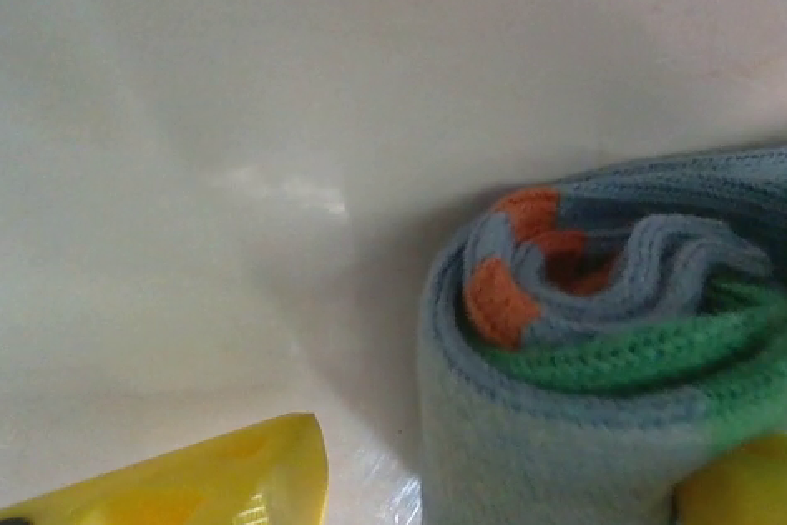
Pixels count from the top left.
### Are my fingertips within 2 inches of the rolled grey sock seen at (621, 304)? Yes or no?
yes

